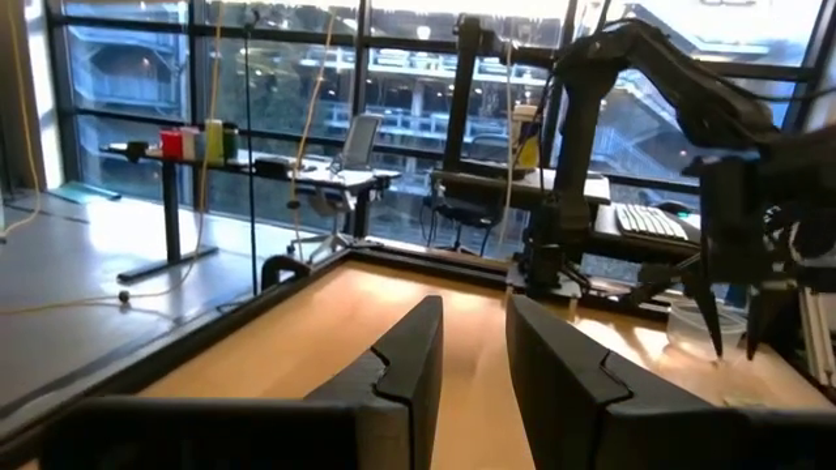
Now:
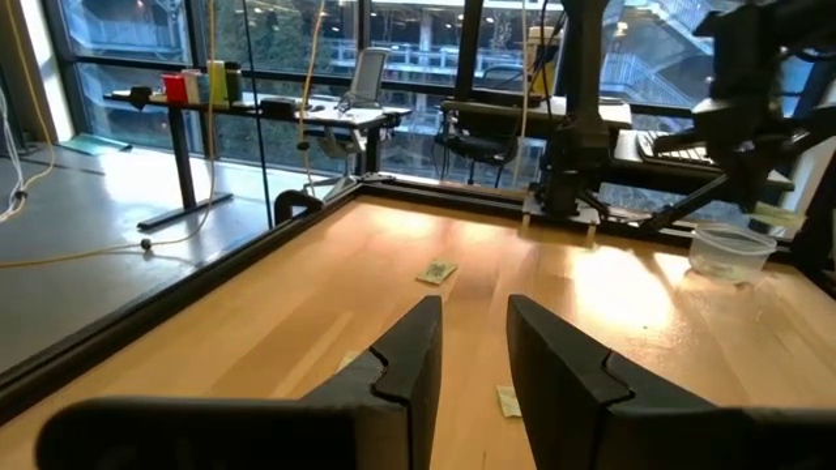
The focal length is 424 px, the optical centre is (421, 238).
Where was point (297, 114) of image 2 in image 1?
[289, 173]
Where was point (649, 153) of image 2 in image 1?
[628, 227]
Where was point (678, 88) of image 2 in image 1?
[654, 159]
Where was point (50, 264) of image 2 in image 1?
[19, 314]
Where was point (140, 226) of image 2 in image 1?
[120, 277]
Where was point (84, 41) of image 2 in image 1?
[87, 93]
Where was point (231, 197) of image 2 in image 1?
[217, 251]
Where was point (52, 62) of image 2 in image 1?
[53, 112]
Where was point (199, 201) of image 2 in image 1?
[184, 254]
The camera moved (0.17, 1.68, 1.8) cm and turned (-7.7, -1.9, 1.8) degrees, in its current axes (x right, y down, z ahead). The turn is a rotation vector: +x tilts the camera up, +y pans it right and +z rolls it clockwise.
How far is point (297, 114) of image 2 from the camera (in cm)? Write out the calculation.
Match in image 1: (289, 173)
Lens distortion: small
Corrected for the turn = (289, 173) rotated by (7.7, 1.9, -1.8) degrees = (298, 118)
Shift in y = 118 - 114 = 4 px, too small to triangulate
Depth: about 215.8 cm
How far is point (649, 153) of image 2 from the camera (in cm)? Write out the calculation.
Match in image 1: (628, 227)
Lens distortion: small
Corrected for the turn = (628, 227) rotated by (7.7, 1.9, -1.8) degrees = (647, 162)
Shift in y = 162 - 153 = 9 px, too small to triangulate
Depth: about 95.8 cm
